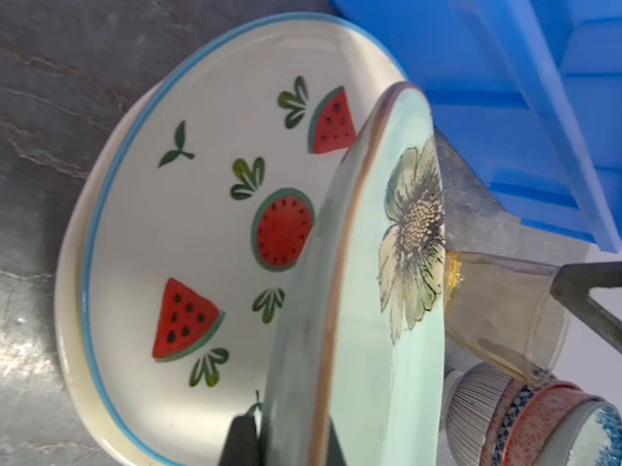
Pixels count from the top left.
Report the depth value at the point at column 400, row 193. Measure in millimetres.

About 178 millimetres.

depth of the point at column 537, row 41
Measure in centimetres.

About 18.7 centimetres.

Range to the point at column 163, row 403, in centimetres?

About 19.0 centimetres.

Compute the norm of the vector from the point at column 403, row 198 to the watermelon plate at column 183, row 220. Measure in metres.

About 0.093 metres.

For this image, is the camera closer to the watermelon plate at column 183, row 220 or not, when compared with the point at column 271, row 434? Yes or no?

No.

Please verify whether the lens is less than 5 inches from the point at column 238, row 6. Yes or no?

No.

